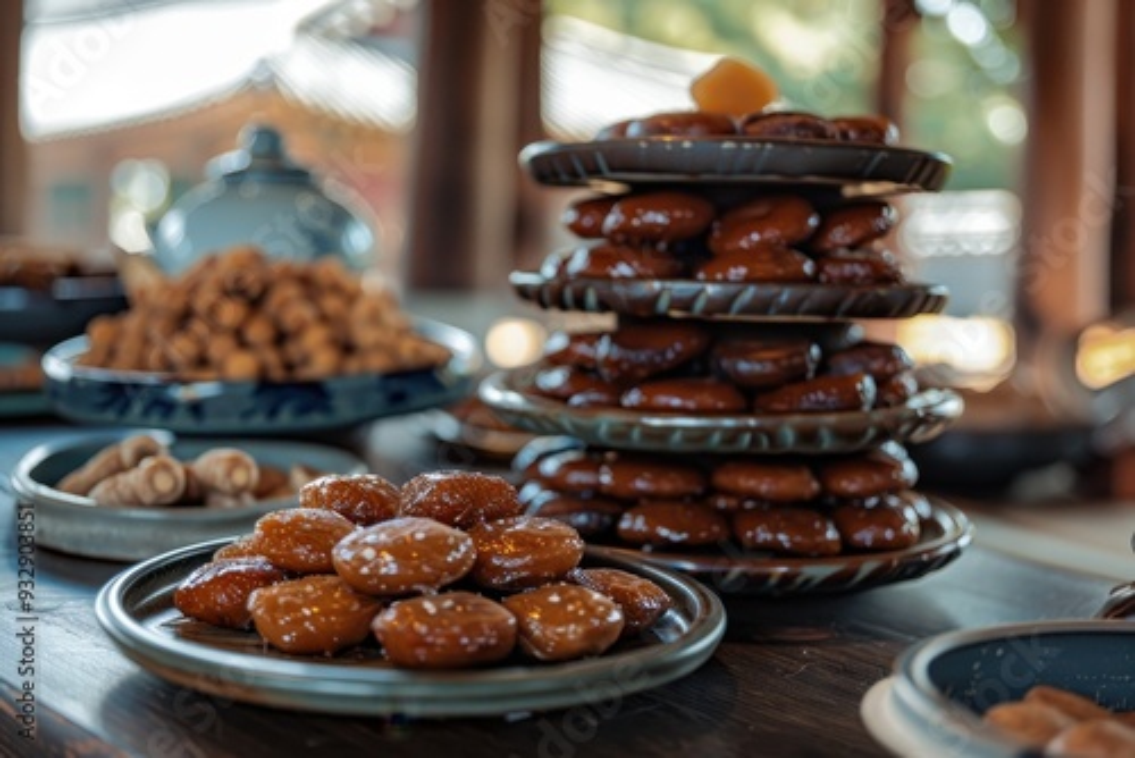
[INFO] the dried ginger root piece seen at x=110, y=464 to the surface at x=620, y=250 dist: 26 centimeters
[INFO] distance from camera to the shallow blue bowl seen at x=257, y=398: 105 centimeters
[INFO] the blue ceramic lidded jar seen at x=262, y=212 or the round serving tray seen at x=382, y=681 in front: the round serving tray
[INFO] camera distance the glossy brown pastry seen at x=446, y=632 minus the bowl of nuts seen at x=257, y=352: -41 centimeters
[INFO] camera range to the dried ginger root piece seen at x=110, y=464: 93 centimeters
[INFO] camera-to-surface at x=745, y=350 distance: 84 centimeters
